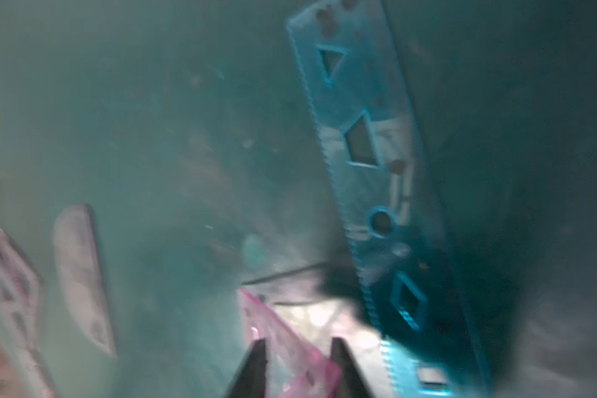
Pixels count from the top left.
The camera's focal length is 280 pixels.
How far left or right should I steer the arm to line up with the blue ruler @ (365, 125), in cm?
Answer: The lateral offset of the blue ruler @ (365, 125) from the gripper fingertips is 2.1 centimetres right.
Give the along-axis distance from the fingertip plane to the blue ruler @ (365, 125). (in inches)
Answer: The along-axis distance from the fingertips to the blue ruler @ (365, 125) works out to 1.3 inches.
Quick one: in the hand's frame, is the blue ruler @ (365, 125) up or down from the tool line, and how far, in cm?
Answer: The up/down offset of the blue ruler @ (365, 125) from the tool axis, in the end effector's frame, is 6.6 centimetres up.
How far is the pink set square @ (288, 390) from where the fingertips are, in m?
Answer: The straight-line distance between the gripper tips and the pink set square @ (288, 390) is 0.046 metres.
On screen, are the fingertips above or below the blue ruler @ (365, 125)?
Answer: In the image, the fingertips are below the blue ruler @ (365, 125).
